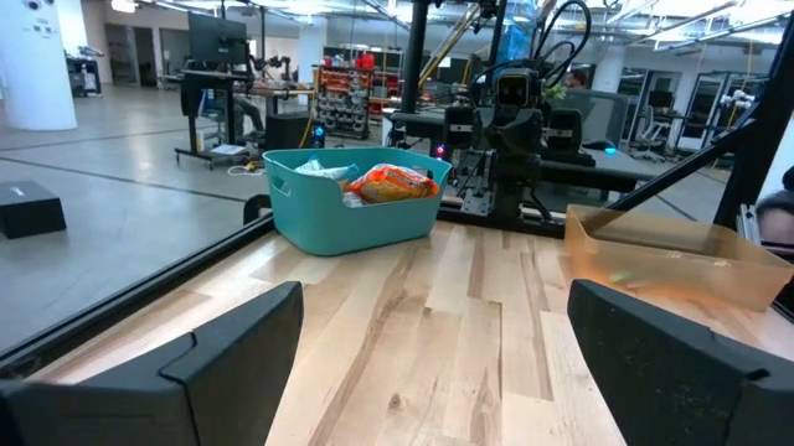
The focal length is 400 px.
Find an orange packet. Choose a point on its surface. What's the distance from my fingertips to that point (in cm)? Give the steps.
Where the fingertips would meet: pixel (437, 297), depth ≈ 11.0 cm
Orange packet: pixel (395, 183), depth ≈ 58.8 cm
Forward = object depth − fingertip depth = 58.8 − 11.0 = 47.8 cm
Right of the fingertips ≈ -1.8 cm
Down from the fingertips ≈ -8.2 cm
Total distance = √(forward² + right² + down²) = √(47.8² + (-1.8)² + (-8.2)²) = 48.5 cm
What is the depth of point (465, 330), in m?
0.426
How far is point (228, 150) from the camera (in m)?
4.406
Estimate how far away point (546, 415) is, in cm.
32.0
